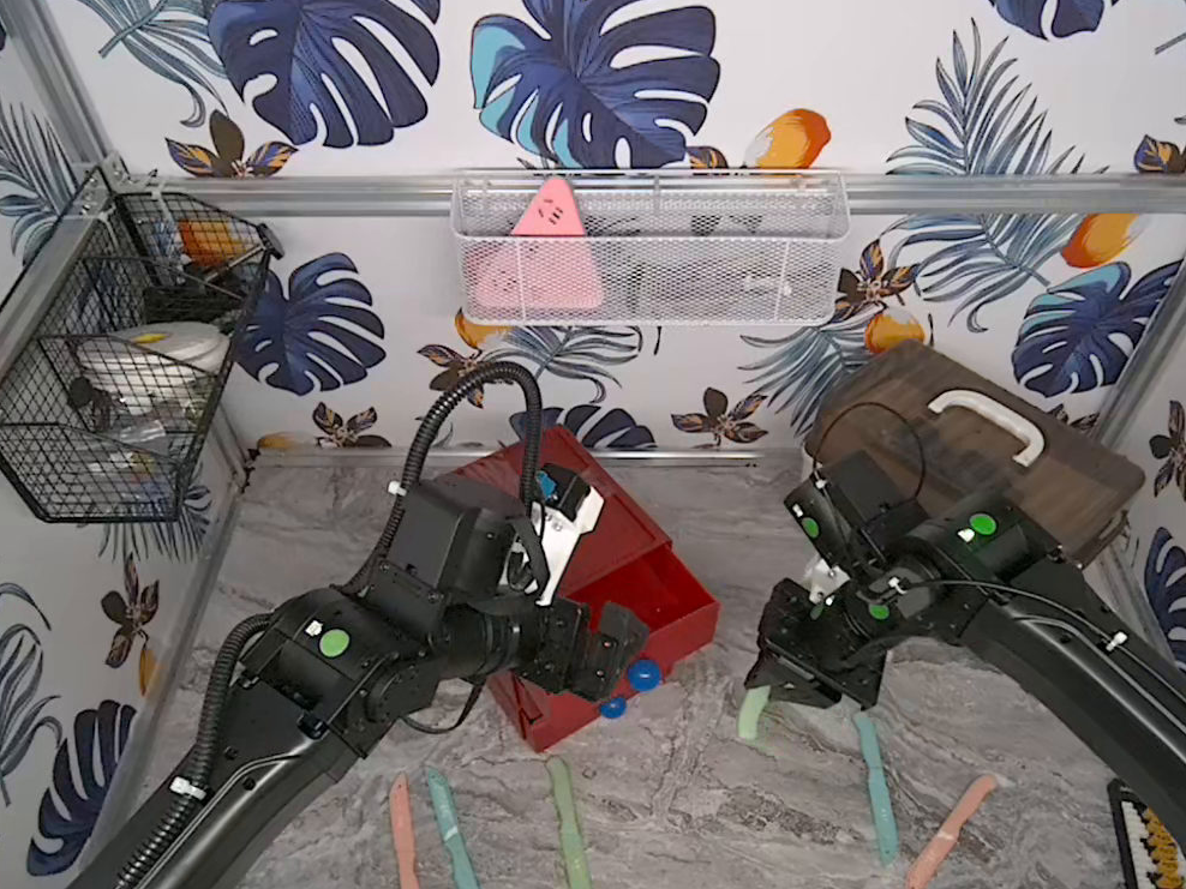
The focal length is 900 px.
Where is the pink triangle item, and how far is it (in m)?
(549, 264), 0.917 m
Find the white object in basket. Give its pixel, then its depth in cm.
(166, 371), 82.0 cm
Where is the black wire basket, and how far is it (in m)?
(99, 384), 0.830 m
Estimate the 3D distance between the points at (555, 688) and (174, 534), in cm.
74.7
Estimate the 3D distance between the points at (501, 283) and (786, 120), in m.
0.334
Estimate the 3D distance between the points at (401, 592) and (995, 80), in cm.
78.8
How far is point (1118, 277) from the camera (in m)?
1.061
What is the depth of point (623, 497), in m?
0.893
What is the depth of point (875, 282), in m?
1.067
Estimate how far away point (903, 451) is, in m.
0.968
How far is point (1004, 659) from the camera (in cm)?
51.4
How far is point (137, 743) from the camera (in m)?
1.016
